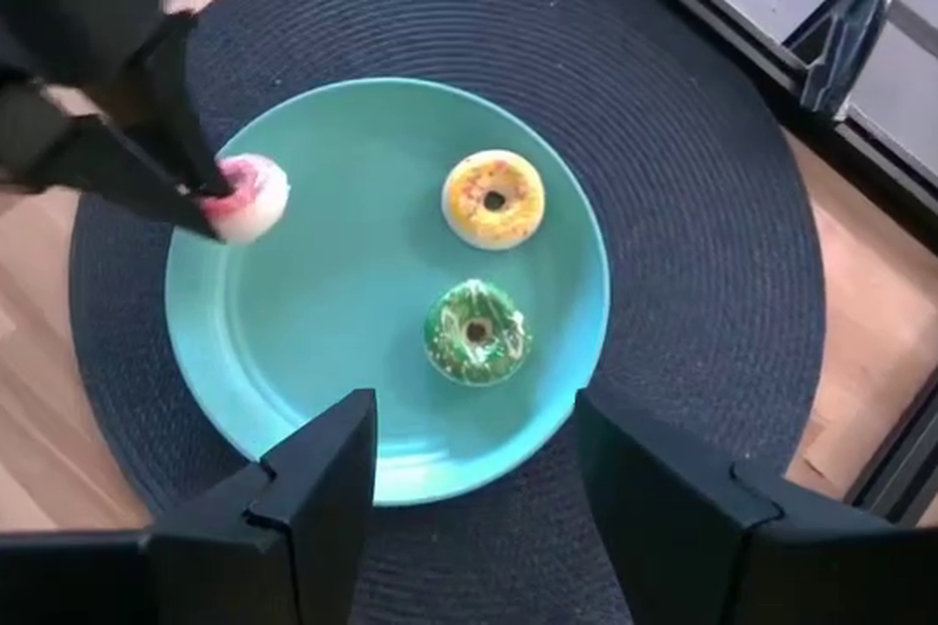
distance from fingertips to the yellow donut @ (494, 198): 19 centimeters.
